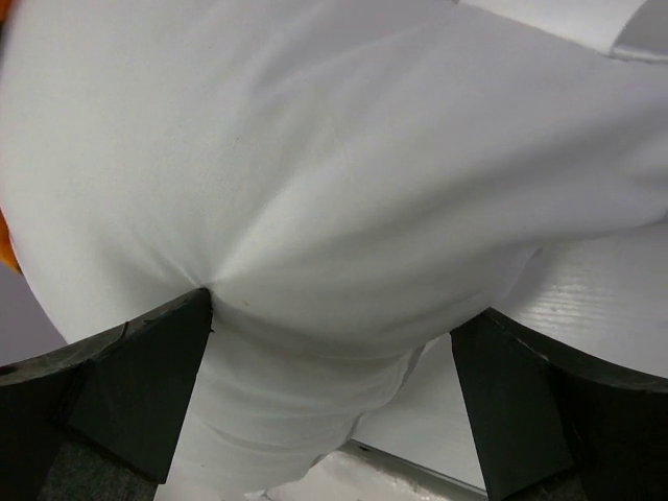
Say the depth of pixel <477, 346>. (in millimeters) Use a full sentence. From the lens, pixel <477, 346> is about 116 mm away.
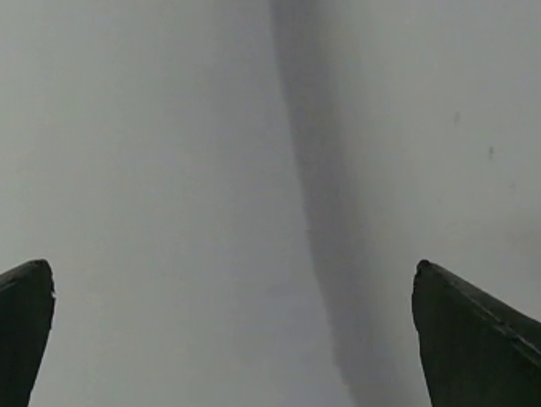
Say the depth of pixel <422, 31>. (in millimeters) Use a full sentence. From the lens, pixel <422, 31> is about 493 mm away.
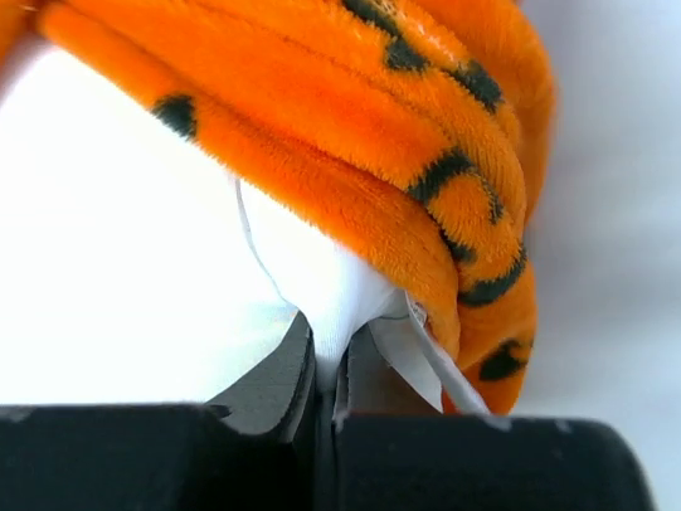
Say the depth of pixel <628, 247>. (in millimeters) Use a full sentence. From the lens, pixel <628, 247> is about 306 mm away.
